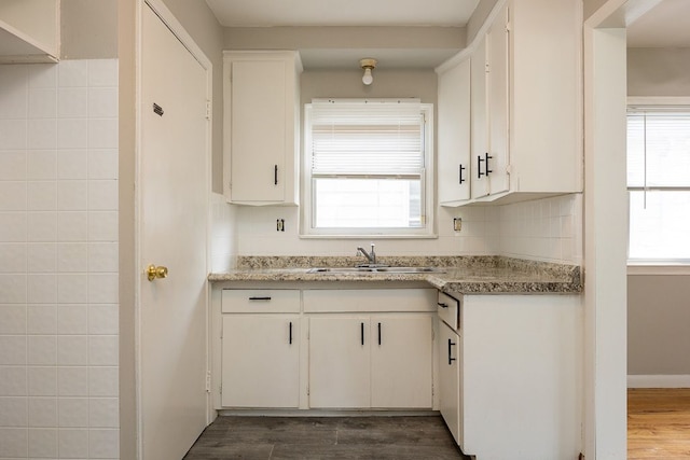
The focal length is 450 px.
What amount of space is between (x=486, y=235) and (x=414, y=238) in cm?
54

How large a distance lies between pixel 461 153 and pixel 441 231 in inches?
25.8

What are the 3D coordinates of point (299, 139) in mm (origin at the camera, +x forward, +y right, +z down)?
(3338, -336, -665)

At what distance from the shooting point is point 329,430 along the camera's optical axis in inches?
102

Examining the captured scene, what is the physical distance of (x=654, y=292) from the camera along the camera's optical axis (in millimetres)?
3264

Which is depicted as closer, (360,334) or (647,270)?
(360,334)

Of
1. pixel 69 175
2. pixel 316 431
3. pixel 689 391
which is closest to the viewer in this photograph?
pixel 69 175

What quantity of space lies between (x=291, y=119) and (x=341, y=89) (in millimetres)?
598

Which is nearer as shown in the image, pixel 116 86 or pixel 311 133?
pixel 116 86

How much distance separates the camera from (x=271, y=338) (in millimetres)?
2721

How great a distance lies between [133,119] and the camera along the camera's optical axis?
1.75m

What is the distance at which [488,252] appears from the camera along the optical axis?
3.35 metres

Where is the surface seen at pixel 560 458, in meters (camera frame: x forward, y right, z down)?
(2.12, 1.00, 1.07)

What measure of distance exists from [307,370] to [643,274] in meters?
2.48

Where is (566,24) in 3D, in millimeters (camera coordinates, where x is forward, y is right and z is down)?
(2152, 1049, -975)

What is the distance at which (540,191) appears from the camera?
85.6 inches

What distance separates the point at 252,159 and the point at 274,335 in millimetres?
1151

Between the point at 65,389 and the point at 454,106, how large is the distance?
2.66 m

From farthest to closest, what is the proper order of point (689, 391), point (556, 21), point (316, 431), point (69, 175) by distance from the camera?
point (689, 391) → point (316, 431) → point (556, 21) → point (69, 175)

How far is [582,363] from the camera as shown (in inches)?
83.5

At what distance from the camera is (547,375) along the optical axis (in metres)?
2.13

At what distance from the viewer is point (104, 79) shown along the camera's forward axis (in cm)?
164

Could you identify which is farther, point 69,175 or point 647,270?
point 647,270
